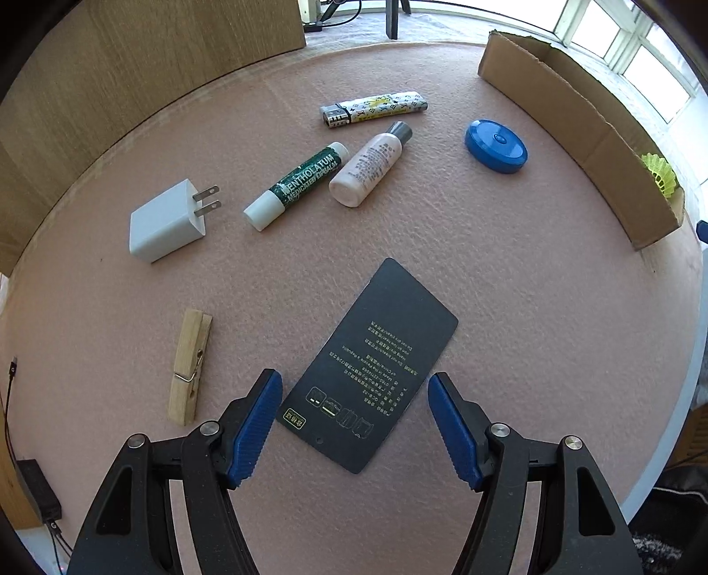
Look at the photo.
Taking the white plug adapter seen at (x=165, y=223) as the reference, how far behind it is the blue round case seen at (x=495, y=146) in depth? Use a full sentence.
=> The range offset of the blue round case seen at (x=495, y=146) beyond the white plug adapter seen at (x=165, y=223) is 1.1 inches.
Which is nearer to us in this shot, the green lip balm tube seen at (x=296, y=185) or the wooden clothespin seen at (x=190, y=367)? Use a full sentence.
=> The nearer to the camera, of the green lip balm tube seen at (x=296, y=185) and the wooden clothespin seen at (x=190, y=367), is the wooden clothespin.
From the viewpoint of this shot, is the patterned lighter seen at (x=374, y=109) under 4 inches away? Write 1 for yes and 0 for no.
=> 0
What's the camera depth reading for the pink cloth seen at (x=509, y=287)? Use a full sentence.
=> The pink cloth seen at (x=509, y=287) lies at roughly 5.4 inches from the camera.
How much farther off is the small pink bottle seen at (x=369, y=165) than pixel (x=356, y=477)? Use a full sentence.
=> Depth-wise, the small pink bottle seen at (x=369, y=165) exceeds pixel (x=356, y=477) by 0.9 inches.
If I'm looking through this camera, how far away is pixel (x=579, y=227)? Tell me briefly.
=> Pixel (x=579, y=227) sits 5.9 inches from the camera.
